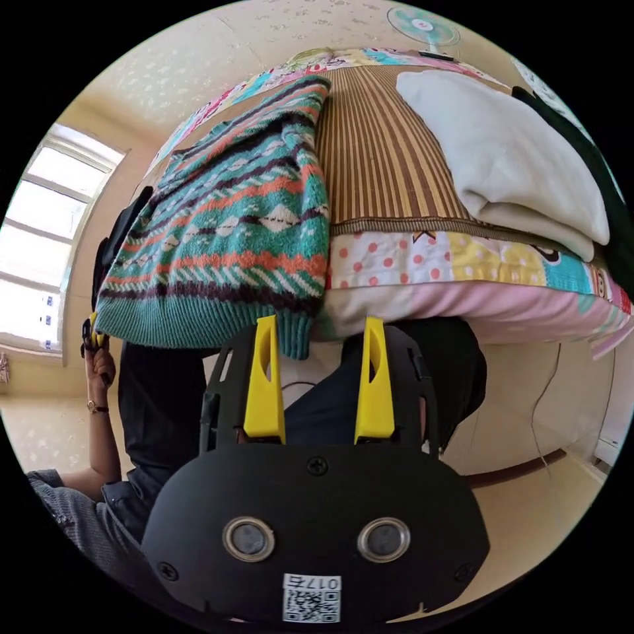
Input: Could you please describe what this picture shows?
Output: A fisheye view shows a black and yellow gripper in front of a bed on which a patterned knit sweater and a folded white fabric item lie on a striped mat, with a person's arm visible at the left.
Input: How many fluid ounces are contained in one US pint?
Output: One US pint contains 16 US fluid ounces.
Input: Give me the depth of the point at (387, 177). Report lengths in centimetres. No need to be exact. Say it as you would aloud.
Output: Seventeen centimetres
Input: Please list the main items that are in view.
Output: Sweater, folded white fabric, striped mat, patterned bedding, fan, window, gripper
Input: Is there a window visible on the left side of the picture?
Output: Yes, a window is visible on the left side.
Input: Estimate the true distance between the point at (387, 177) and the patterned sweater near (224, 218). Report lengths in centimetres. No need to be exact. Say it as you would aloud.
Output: Twenty-two centimetres
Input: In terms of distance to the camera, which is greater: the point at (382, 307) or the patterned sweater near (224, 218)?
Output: The patterned sweater near (224, 218)
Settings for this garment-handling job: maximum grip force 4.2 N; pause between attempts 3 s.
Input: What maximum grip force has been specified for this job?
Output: 4.2 N
